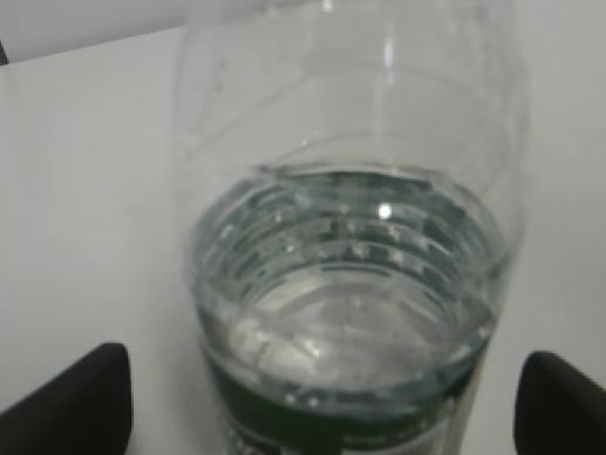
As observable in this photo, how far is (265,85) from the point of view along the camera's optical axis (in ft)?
1.111

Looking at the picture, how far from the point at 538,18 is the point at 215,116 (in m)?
0.248

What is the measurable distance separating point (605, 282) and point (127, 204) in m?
0.195

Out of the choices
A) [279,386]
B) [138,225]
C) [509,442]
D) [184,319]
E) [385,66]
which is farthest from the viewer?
[385,66]

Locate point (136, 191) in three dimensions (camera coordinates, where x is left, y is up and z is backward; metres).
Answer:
(0.075, 0.016, -0.262)

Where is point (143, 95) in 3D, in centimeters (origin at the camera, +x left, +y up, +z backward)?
(9.1, 7.5, -33.3)

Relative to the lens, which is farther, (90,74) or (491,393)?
(90,74)

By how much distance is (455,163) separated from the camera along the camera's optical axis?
0.883 ft

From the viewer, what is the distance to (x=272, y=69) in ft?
1.163

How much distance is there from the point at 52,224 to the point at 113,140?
6.7cm

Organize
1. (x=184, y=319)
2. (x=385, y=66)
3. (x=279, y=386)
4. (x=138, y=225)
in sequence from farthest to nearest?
1. (x=385, y=66)
2. (x=138, y=225)
3. (x=184, y=319)
4. (x=279, y=386)

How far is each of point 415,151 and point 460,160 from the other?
0.85 inches

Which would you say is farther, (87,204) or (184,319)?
(87,204)

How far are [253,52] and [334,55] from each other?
5.3 cm

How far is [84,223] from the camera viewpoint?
0.807 ft

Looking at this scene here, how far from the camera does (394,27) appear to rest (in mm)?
399

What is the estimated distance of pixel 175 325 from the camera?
20.1 cm

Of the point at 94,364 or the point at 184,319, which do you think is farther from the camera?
the point at 184,319

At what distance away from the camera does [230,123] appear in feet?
1.003

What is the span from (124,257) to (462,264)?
0.427ft

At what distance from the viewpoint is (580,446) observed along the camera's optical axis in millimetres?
94

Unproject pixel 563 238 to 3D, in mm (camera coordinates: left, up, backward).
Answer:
(-103, -4, -226)

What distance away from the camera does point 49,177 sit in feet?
0.894
